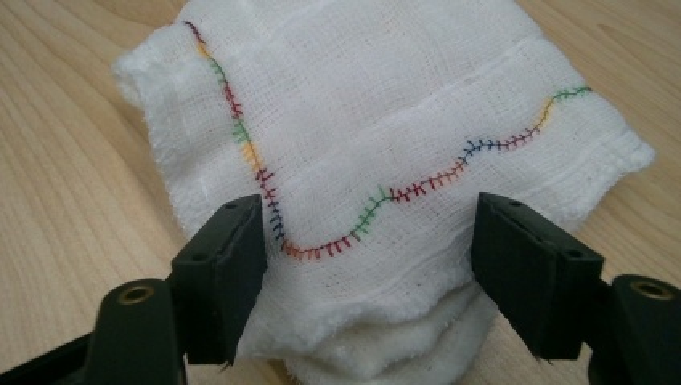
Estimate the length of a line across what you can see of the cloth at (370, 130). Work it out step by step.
True span ≈ 12.5 cm
Edge pixels: (179, 217), (555, 47)
Apparent span = sqrt((555 - 179)^2 + (217 - 47)^2) = 413 px
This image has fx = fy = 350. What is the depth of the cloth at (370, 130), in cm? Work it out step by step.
Depth = focal length * true span / apparent span = 350 * 12.5 / 413 = 10.6 cm
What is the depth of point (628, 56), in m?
0.16
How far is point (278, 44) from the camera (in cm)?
10.5
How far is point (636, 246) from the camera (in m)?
0.12
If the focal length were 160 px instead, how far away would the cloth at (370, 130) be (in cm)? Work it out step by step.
Depth = focal length * true span / apparent span = 160 * 12.5 / 413 = 4.8 cm
